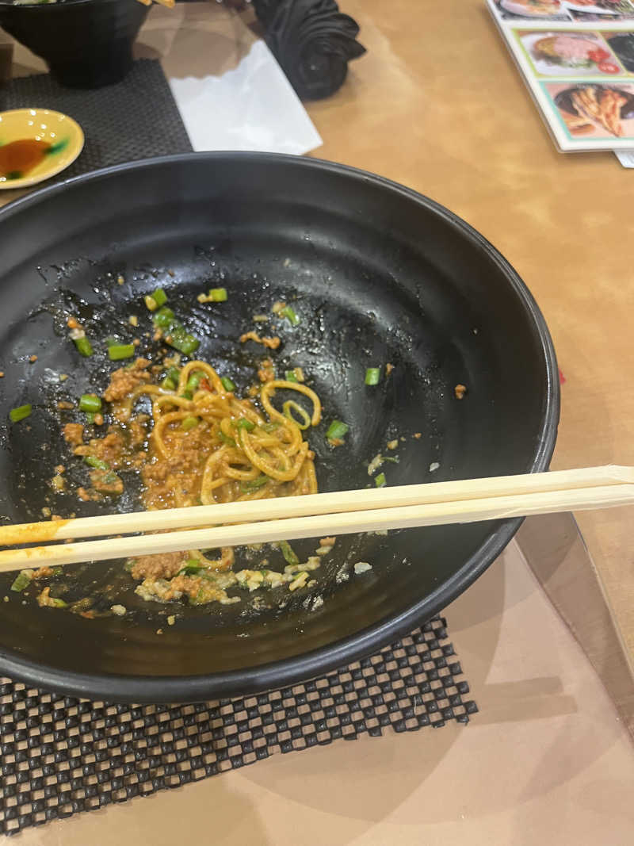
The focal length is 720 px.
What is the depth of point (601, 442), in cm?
29.5
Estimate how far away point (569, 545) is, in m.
0.271
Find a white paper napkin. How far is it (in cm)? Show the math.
Location: (245, 109)
Edges: (173, 93), (311, 122)
Apparent size = √((311 - 173)² + (122 - 93)²) = 141 px
True size ≈ 7.5 cm
Distance = focal length · true size / apparent size = 720 · 7.5 / 141 = 38.3 cm
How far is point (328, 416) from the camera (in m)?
0.290
